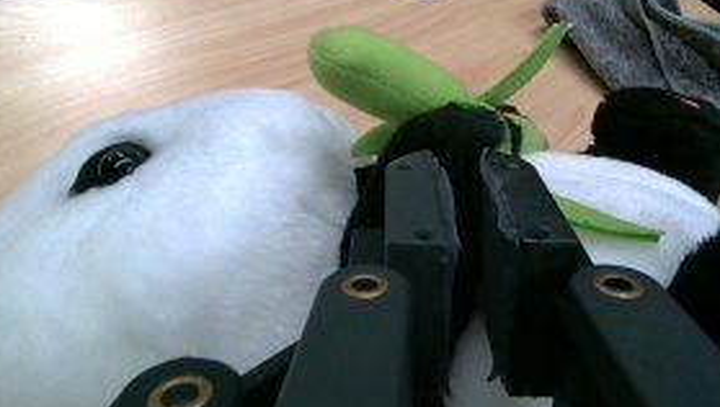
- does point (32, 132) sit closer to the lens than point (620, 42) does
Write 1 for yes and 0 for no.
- 1
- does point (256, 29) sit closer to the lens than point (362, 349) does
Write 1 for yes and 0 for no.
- 0
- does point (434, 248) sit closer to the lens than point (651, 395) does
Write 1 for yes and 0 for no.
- 0
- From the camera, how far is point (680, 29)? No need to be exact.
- 0.36 m
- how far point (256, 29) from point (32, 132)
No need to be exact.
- 0.14 m
